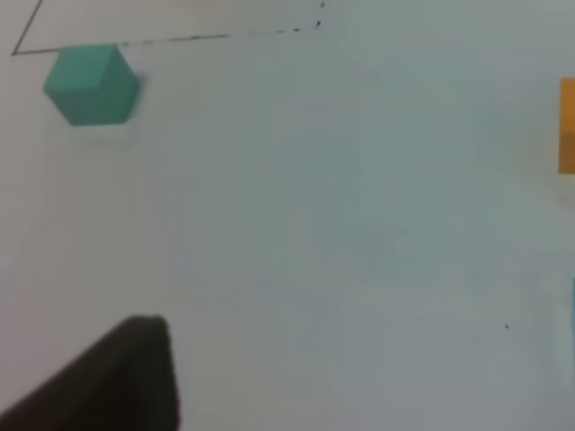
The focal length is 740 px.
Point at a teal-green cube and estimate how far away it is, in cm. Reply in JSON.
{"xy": [92, 84], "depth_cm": 44.8}
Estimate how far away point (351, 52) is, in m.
0.49
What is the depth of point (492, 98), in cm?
44.5
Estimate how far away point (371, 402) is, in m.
0.34
